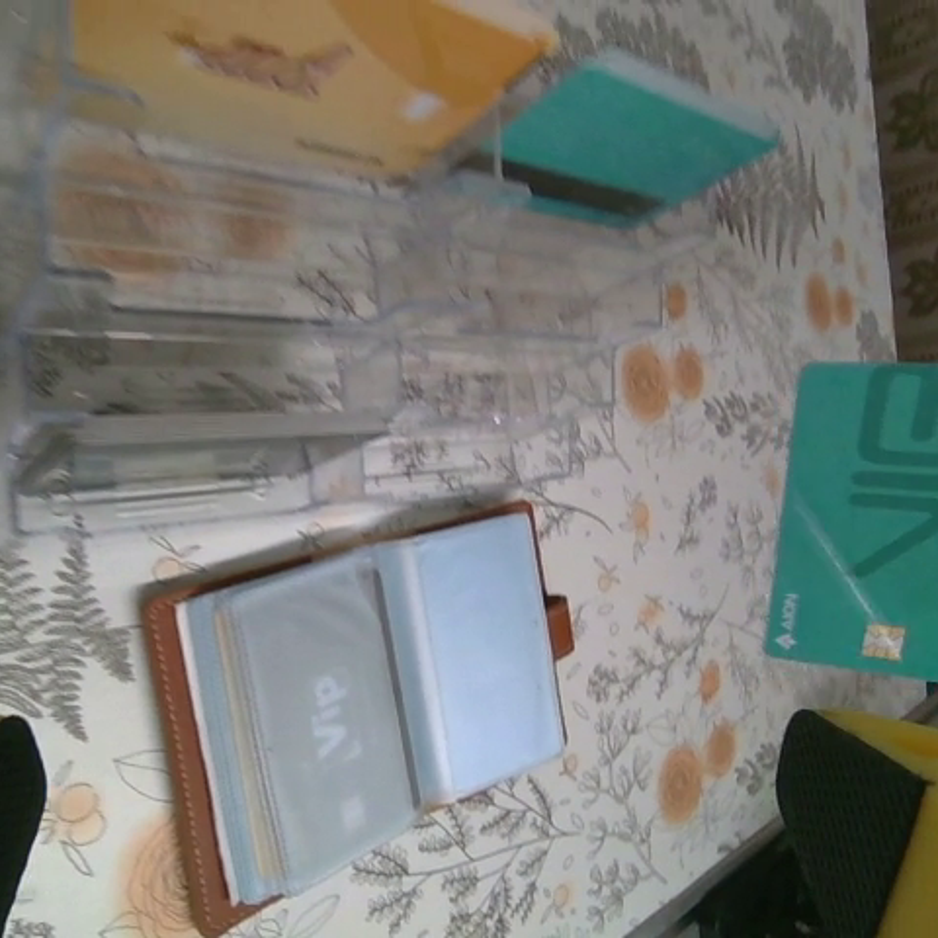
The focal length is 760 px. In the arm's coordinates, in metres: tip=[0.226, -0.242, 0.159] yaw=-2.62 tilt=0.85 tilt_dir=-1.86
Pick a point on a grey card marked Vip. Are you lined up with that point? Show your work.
Grey card marked Vip: pixel (319, 714)
Where the gripper would land, going straight down: (66, 639)
Offset right in the image ≈ 0.074 m
Offset up in the image ≈ -0.028 m
Image right, in the arm's axes = (cos(yaw), sin(yaw)) = (cos(-2.62), sin(-2.62)) = (-0.867, -0.498)
Image up, in the arm's axes = (-sin(yaw), cos(yaw)) = (0.498, -0.867)
Move = offset right × image right + offset up × image up = 0.074 × (-0.867, -0.498) + (-0.028) × (0.498, -0.867) = (-0.078, -0.013) m
Target = tip + move = (0.226, -0.242) + (-0.078, -0.013) = (0.148, -0.255) m
Length of the move = √((-0.078)² + (-0.013)²) = 0.079 m
Lined up (within 0.02 m)? 0.079 ≥ 0.02, so no
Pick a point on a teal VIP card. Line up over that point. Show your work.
Teal VIP card: pixel (895, 528)
Where the gripper would land, going straight down: (66, 639)
Offset right in the image ≈ 0.132 m
Offset up in the image ≈ 0.027 m
Image right, in the arm's axes = (cos(yaw), sin(yaw)) = (cos(-2.62), sin(-2.62)) = (-0.867, -0.498)
Image up, in the arm's axes = (-sin(yaw), cos(yaw)) = (0.498, -0.867)
Move = offset right × image right + offset up × image up = 0.132 × (-0.867, -0.498) + 0.027 × (0.498, -0.867) = (-0.101, -0.089) m
Target = tip + move = (0.226, -0.242) + (-0.101, -0.089) = (0.125, -0.331) m
Length of the move = √((-0.101)² + (-0.089)²) = 0.135 m
Lined up before the move (within 0.02 m)? 0.135 ≥ 0.02, so no
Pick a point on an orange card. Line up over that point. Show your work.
Orange card: pixel (290, 69)
Where the gripper would land, going straight down: (66, 639)
Offset right in the image ≈ 0.010 m
Offset up in the image ≈ 0.116 m
Image right, in the arm's axes = (cos(yaw), sin(yaw)) = (cos(-2.62), sin(-2.62)) = (-0.867, -0.498)
Image up, in the arm's axes = (-sin(yaw), cos(yaw)) = (0.498, -0.867)
Move = offset right × image right + offset up × image up = 0.010 × (-0.867, -0.498) + 0.116 × (0.498, -0.867) = (0.049, -0.106) m
Target = tip + move = (0.226, -0.242) + (0.049, -0.106) = (0.275, -0.348) m
Length of the move = √(0.049² + (-0.106)²) = 0.117 m
Lined up before the move (within 0.02 m)? 0.117 ≥ 0.02, so no
